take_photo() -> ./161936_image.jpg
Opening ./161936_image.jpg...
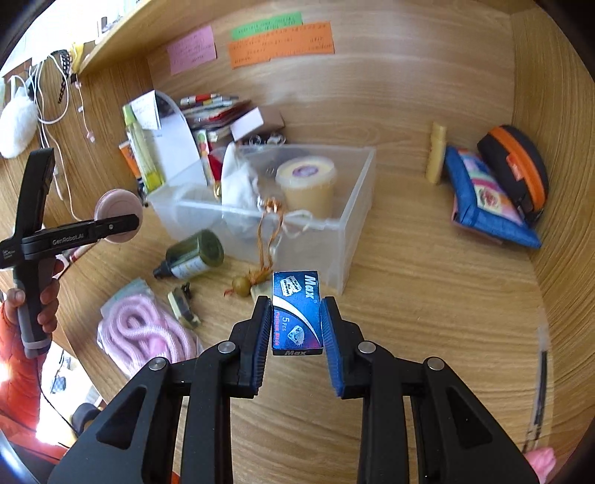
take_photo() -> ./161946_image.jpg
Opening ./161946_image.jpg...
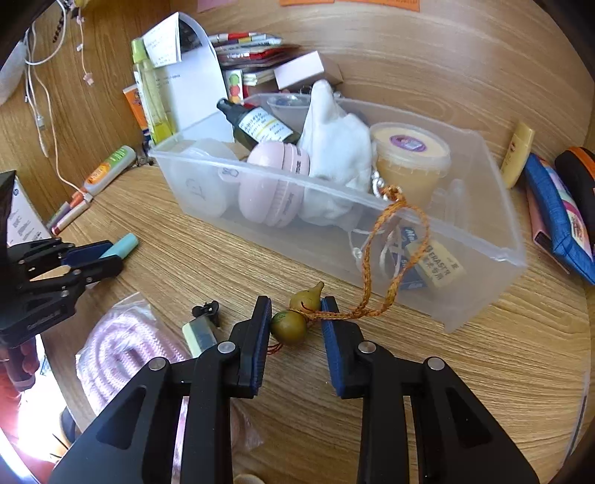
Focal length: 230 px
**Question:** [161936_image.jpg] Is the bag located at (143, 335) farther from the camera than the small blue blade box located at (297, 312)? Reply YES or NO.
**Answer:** YES

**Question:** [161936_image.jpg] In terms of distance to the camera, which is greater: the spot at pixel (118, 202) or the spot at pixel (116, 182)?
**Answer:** the spot at pixel (116, 182)

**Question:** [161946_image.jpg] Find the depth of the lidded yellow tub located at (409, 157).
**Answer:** 13.0 centimetres or so.

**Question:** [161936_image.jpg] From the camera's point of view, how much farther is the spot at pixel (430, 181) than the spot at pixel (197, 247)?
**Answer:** Looks like 12.1 centimetres.

